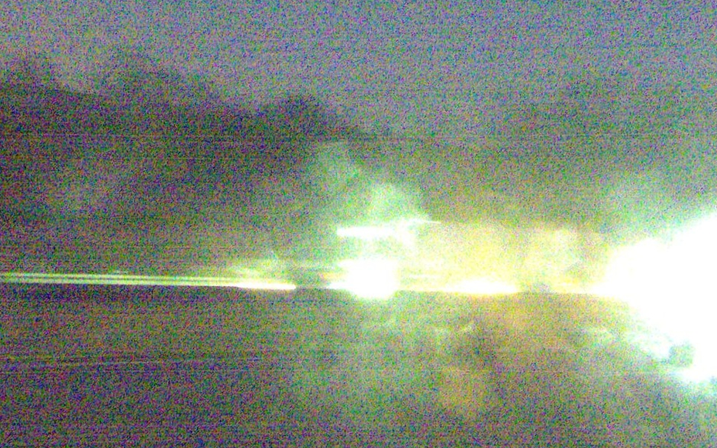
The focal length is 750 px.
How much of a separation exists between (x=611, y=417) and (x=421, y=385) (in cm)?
260

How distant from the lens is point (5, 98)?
39.3 meters

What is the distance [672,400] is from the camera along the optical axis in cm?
921

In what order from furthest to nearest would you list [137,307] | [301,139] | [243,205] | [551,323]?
[301,139] > [243,205] > [551,323] > [137,307]

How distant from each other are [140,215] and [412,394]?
35.7m

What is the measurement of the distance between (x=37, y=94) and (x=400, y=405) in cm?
4314

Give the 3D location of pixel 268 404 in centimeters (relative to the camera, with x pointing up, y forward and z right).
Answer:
(-187, 801, -97)

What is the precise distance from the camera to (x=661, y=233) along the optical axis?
65.7 metres

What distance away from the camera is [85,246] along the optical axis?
3823cm

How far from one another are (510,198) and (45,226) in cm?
3642

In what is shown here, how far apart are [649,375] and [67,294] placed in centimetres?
969

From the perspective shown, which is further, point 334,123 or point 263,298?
point 334,123

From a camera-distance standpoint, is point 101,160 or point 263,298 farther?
point 101,160

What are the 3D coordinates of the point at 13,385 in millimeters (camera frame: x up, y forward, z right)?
(-1885, 8944, -4201)

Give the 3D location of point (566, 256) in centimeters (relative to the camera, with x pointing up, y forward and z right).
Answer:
(-175, 4278, 1172)

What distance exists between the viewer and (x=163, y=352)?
12.8 meters

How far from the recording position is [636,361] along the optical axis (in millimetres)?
12903

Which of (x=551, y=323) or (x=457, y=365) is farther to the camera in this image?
(x=551, y=323)

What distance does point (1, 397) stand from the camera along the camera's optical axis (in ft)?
26.4

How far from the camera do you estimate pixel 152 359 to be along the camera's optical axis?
11.7 metres

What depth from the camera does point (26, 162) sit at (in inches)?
1547

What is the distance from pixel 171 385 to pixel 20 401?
73.3 inches

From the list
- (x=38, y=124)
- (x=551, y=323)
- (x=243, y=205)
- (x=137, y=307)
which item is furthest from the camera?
(x=243, y=205)
